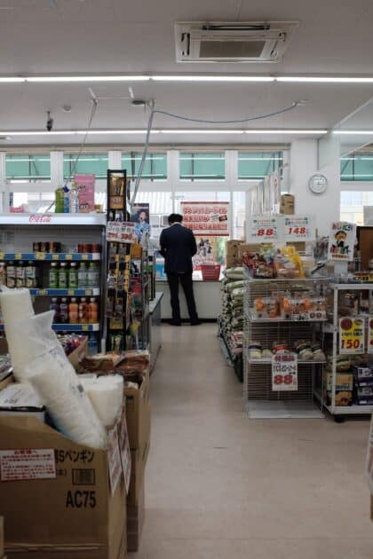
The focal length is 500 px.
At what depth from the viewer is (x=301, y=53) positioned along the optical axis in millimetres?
5430

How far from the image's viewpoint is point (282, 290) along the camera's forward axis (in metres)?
4.20

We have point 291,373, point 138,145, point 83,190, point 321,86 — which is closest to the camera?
point 291,373

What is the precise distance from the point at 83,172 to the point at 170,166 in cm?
171

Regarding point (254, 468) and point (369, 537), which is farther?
point (254, 468)

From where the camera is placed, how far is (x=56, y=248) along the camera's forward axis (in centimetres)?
448

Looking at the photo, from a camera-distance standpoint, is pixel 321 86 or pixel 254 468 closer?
pixel 254 468

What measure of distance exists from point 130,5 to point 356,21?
2.13 metres

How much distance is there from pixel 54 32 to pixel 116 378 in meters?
4.31

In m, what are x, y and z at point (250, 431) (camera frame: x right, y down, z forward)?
(0.49, 1.15, 3.77)

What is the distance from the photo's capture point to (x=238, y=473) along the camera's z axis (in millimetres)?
3084

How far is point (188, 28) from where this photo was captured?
467 cm

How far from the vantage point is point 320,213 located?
927 cm

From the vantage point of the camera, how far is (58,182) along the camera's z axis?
9930mm

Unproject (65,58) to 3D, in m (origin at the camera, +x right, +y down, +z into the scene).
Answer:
(-1.34, -2.45, 5.52)

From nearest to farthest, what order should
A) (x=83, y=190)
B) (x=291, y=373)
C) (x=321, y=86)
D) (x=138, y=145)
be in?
1. (x=291, y=373)
2. (x=83, y=190)
3. (x=321, y=86)
4. (x=138, y=145)

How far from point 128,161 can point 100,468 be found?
9.04 metres

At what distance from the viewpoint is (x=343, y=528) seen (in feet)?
8.09

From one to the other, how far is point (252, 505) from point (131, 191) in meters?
7.43

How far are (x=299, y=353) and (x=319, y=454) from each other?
2.98 ft

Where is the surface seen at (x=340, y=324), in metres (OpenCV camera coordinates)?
(1.21, 0.35, 3.91)

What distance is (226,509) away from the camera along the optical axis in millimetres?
2646

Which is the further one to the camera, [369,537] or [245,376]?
[245,376]
